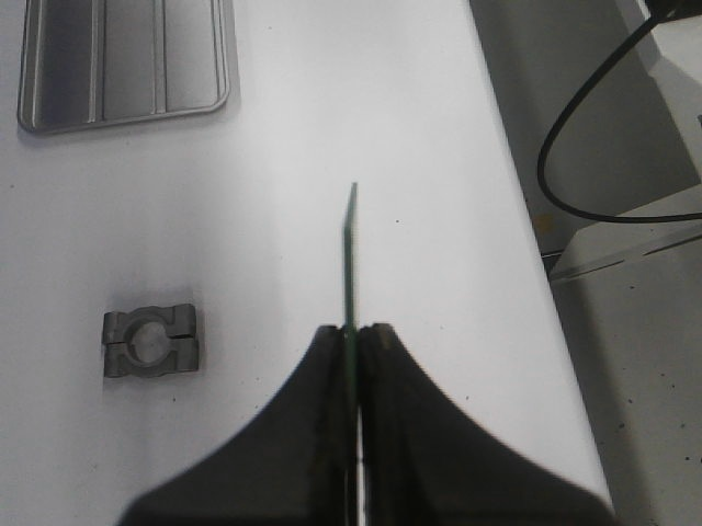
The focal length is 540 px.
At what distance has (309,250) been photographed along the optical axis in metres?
0.340

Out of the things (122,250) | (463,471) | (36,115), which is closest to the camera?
(463,471)

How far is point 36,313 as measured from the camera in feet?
1.092

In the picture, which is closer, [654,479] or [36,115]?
[36,115]

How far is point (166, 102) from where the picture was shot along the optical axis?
14.82 inches

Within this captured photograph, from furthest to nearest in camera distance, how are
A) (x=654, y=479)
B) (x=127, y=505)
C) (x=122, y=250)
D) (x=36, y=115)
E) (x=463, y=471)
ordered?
1. (x=654, y=479)
2. (x=36, y=115)
3. (x=122, y=250)
4. (x=127, y=505)
5. (x=463, y=471)

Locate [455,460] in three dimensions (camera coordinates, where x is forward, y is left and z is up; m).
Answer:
(0.067, -0.013, -0.027)

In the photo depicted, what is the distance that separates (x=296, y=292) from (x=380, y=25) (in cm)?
20.6

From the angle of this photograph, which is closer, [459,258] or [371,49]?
[459,258]

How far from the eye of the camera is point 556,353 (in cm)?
31.2

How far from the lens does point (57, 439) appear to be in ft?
1.011

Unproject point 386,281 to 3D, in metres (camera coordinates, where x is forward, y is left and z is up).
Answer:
(0.331, -0.021, -0.026)

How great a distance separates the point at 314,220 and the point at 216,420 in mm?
132

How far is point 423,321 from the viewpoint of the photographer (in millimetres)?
322

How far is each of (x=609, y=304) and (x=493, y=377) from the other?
460mm

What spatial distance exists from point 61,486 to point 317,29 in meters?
0.335

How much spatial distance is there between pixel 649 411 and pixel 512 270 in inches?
17.25

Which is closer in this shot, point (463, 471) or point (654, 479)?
point (463, 471)

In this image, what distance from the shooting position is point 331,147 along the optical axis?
36.3 centimetres

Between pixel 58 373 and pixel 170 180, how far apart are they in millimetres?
135

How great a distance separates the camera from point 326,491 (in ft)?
0.201

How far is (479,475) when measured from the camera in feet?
0.207

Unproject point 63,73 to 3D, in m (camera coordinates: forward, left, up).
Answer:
(0.388, 0.206, 0.118)
